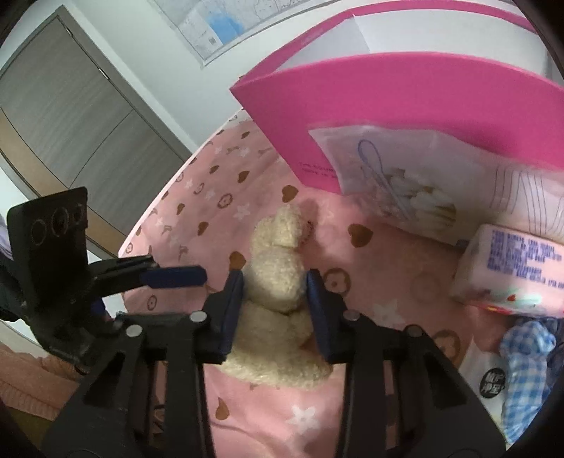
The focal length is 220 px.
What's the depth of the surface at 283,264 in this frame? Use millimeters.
Close to 111 millimeters.
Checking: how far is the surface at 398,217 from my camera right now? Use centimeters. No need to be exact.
10 centimeters, roughly.
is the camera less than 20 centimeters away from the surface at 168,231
No
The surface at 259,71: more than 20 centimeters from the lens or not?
No
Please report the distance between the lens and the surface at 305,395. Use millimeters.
I'd say 91 millimeters.
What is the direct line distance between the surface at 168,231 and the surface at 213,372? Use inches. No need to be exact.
That's roughly 8 inches.
